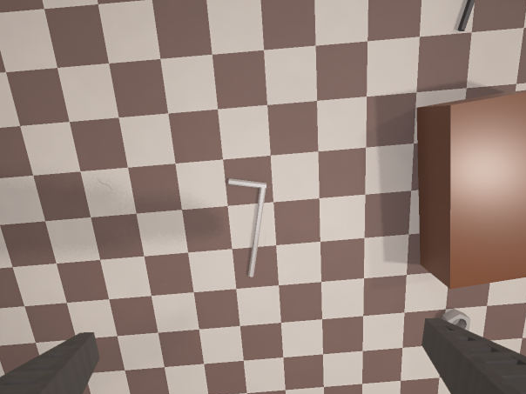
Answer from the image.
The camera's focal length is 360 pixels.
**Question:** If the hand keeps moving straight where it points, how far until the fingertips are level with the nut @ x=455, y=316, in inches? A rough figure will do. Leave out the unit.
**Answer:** 3

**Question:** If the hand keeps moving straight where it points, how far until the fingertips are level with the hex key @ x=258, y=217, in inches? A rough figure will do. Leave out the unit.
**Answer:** 4

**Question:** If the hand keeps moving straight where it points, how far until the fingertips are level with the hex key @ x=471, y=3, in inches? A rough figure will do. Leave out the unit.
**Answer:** 4

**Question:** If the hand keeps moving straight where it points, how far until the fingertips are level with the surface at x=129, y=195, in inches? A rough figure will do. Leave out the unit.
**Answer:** 4

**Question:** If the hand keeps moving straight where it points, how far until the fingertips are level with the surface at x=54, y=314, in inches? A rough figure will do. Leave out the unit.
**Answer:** 3

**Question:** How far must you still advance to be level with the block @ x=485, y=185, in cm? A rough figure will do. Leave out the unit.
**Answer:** 6

